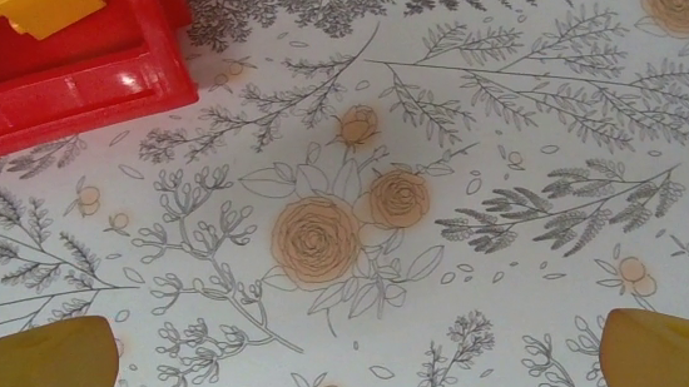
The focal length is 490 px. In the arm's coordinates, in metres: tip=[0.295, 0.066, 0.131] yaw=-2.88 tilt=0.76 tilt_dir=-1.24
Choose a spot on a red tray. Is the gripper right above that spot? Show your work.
Red tray: pixel (74, 90)
Where the gripper would land: (374, 325)
Gap right in the image ≈ -0.118 m
Gap up in the image ≈ 0.092 m
Image right, in the arm's axes = (cos(yaw), sin(yaw)) = (cos(-2.88), sin(-2.88)) = (-0.966, -0.259)
Image up, in the arm's axes = (-sin(yaw), cos(yaw)) = (0.259, -0.966)
Move = gap right × image right + gap up × image up = -0.118 × (-0.966, -0.259) + 0.092 × (0.259, -0.966) = (0.138, -0.058) m
Target = tip + move = (0.295, 0.066) + (0.138, -0.058) = (0.433, 0.008) m
Length of the move = √(0.138² + (-0.058)²) = 0.150 m
Lined up (within 0.02 m)? 0.150 ≥ 0.02, so no
